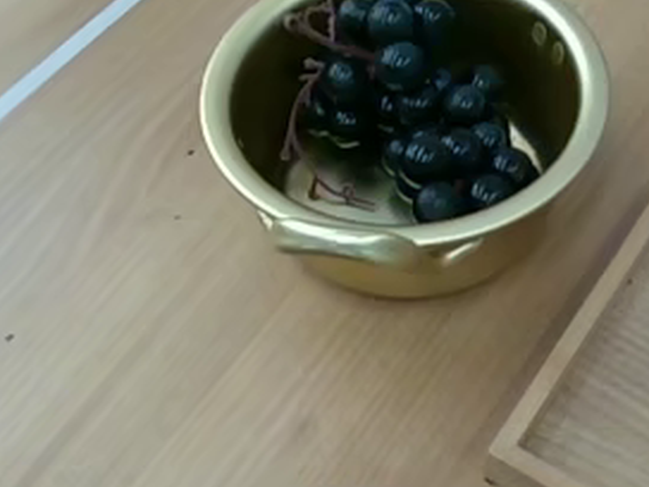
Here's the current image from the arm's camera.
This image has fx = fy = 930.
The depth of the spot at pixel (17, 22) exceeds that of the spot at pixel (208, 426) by 165 millimetres.
